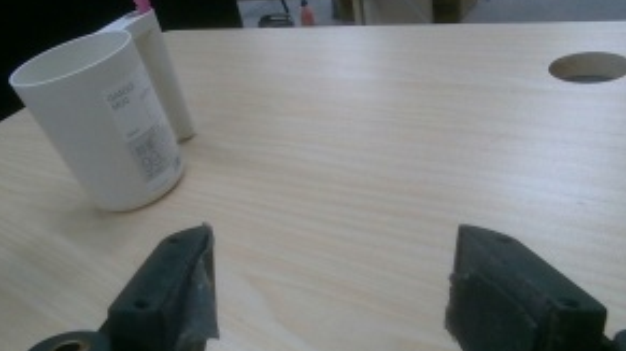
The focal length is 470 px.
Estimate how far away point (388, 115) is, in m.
0.334
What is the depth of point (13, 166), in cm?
41.8
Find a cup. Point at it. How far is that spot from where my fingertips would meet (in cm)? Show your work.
Where the fingertips would meet: at (328, 255), depth ≈ 11.2 cm
Cup: at (82, 85), depth ≈ 25.6 cm
Ahead = object depth - fingertip depth = 25.6 - 11.2 = 14.4 cm
Right of the fingertips ≈ -12.4 cm
Down from the fingertips ≈ -8.5 cm
Distance = √(ahead² + right² + down²) = √(14.4² + (-12.4)² + (-8.5)²) = 20.8 cm
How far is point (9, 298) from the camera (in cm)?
27.5
